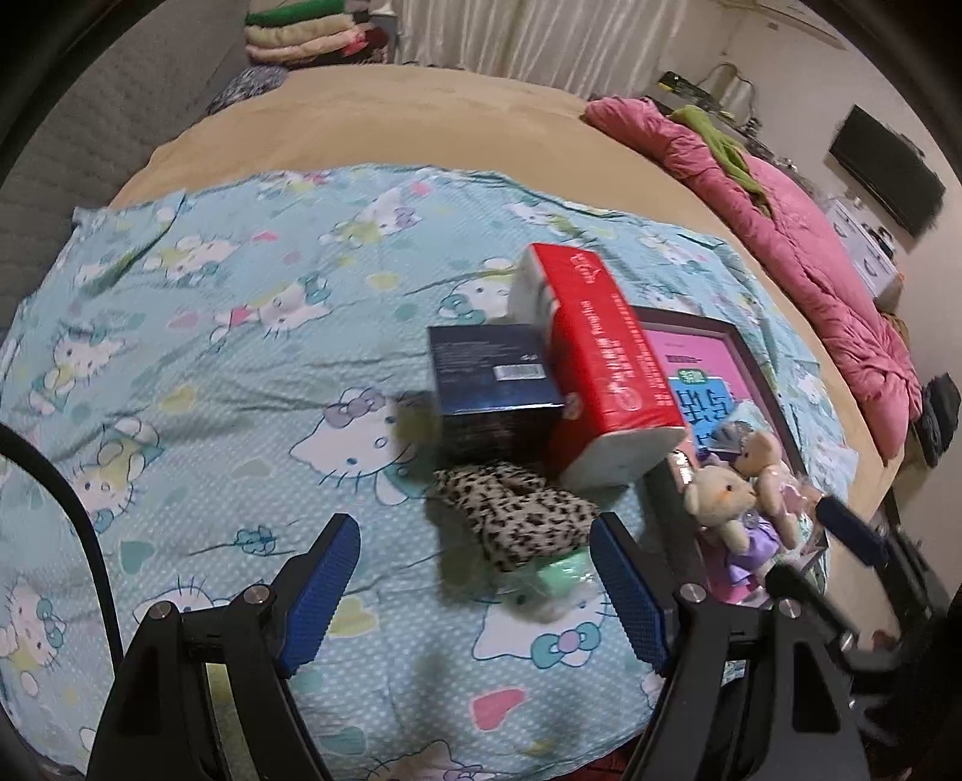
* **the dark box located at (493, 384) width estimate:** 7.2 cm
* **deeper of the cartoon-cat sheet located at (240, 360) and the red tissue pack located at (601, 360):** the cartoon-cat sheet
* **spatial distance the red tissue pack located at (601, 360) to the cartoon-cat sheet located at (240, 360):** 26.6 cm
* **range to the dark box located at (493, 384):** 21.6 cm
